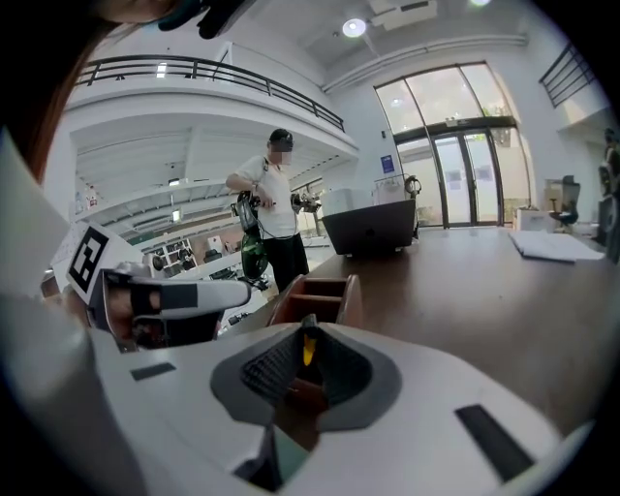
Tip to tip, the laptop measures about twenty-nine centimetres.
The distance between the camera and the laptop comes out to forty-six centimetres.
